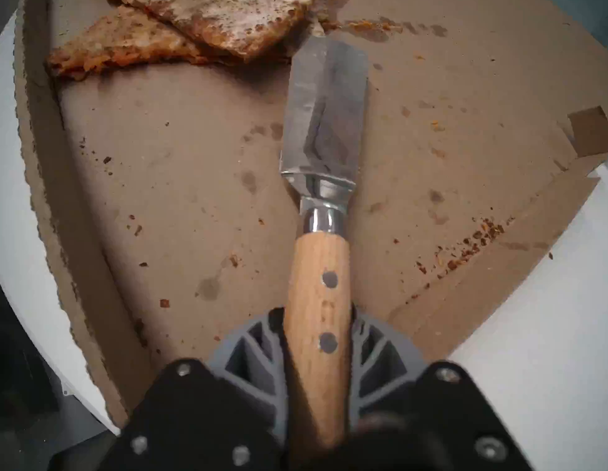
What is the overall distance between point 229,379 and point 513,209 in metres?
0.23

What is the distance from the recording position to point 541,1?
0.51 metres

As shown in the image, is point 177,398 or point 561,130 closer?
point 177,398

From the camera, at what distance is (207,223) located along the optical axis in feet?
0.50

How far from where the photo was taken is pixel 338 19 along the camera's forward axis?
0.857 ft

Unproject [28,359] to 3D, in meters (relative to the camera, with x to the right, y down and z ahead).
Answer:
(-0.612, 0.277, 0.568)

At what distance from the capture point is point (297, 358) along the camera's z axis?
3.45 inches

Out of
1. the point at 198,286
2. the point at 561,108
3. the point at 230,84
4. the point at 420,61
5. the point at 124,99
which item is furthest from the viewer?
the point at 561,108

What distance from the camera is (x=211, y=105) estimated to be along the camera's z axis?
184mm

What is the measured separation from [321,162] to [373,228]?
0.05 metres

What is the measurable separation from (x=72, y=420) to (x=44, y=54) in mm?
766

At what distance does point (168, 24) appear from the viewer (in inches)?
7.50

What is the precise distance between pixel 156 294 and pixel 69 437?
0.77 meters

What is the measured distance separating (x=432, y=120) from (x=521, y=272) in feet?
0.46

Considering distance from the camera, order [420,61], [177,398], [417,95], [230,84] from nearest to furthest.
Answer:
[177,398]
[230,84]
[417,95]
[420,61]

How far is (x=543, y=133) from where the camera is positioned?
0.27m

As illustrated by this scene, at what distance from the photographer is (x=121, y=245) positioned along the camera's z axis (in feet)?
0.45

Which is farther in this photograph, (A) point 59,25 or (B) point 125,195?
(A) point 59,25

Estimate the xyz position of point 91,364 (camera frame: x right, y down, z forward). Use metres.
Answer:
(-0.061, 0.037, 0.080)

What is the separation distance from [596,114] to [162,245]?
39.2 cm

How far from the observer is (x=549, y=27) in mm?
440

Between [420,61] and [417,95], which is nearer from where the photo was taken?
[417,95]

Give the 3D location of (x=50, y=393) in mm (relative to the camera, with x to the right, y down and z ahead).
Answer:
(-579, 362, 588)
